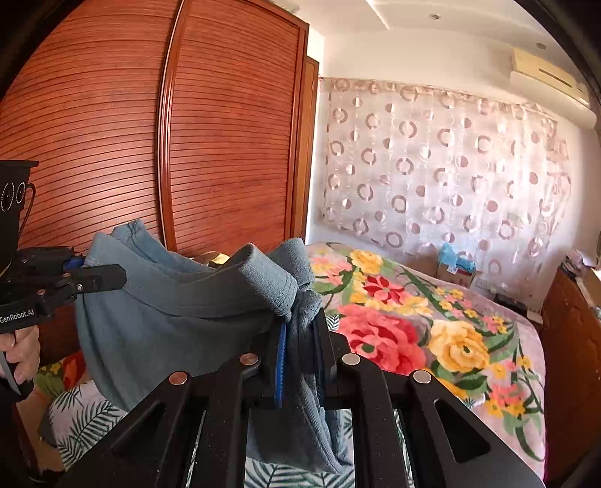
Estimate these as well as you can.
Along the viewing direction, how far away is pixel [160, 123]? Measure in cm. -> 59.5 cm
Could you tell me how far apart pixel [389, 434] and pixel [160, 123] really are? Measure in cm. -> 87.9 cm
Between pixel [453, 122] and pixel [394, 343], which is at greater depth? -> pixel [453, 122]
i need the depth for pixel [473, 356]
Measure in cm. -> 62.4 cm
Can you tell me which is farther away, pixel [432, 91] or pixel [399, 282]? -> pixel [432, 91]
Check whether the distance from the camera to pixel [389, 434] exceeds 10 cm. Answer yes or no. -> no
